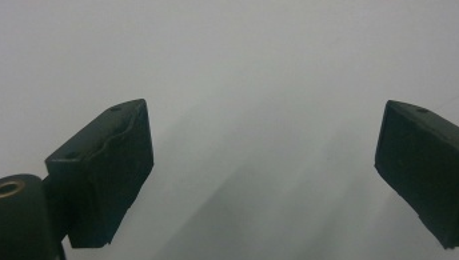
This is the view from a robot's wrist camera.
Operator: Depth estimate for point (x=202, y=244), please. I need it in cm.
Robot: 11.9 centimetres
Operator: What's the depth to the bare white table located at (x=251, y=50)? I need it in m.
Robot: 0.173 metres
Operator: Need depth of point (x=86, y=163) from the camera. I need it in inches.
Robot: 2.7 inches
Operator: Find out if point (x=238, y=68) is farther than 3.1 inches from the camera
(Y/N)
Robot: Y
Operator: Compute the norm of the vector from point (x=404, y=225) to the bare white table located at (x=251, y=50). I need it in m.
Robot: 0.121 metres
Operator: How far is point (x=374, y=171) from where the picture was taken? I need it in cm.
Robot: 12.7 centimetres
